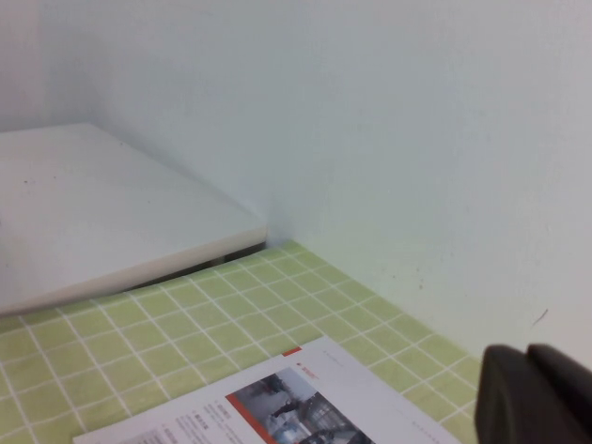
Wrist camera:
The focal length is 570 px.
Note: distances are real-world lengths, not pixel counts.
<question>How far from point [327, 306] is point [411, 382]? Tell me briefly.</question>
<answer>Around 15.3 cm.</answer>
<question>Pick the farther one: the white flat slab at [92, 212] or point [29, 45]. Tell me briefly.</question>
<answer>Point [29, 45], it's more distant.</answer>
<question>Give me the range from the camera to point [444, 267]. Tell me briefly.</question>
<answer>Close to 66.5 cm.</answer>
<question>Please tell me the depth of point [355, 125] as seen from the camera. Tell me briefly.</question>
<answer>About 71.2 cm from the camera.</answer>
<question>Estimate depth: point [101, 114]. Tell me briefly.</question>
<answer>121.1 cm, roughly.</answer>
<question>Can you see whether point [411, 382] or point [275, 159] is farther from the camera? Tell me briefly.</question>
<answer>Point [275, 159] is more distant.</answer>
